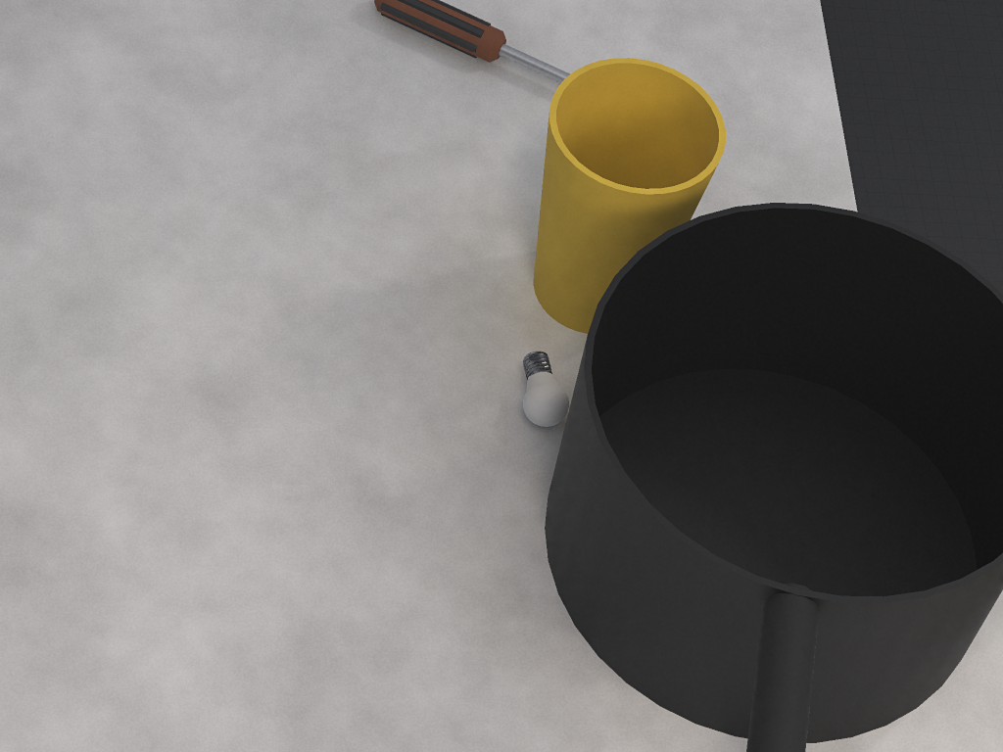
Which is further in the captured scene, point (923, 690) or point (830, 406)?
point (830, 406)

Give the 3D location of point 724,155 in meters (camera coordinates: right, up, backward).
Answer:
(0.107, 0.106, -1.443)

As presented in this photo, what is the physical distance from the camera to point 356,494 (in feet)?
4.244

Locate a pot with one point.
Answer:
(787, 468)

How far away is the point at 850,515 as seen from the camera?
4.337 feet

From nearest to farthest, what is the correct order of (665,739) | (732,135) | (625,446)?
1. (665,739)
2. (625,446)
3. (732,135)

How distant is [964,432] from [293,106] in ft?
1.156

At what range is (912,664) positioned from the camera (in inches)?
47.98

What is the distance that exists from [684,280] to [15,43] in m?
0.351

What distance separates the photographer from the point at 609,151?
1.351m

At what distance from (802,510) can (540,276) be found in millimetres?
160

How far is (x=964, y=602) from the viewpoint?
1191mm

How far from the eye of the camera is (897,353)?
1326 millimetres

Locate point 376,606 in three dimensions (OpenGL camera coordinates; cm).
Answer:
(-5.2, -9.7, -126.2)

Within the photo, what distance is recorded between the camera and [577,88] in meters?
1.309

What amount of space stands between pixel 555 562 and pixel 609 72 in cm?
21.6

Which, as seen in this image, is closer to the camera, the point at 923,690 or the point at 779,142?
the point at 923,690

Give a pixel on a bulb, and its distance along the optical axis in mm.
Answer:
[543,392], 1317 mm

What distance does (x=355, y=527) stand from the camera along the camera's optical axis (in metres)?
1.284
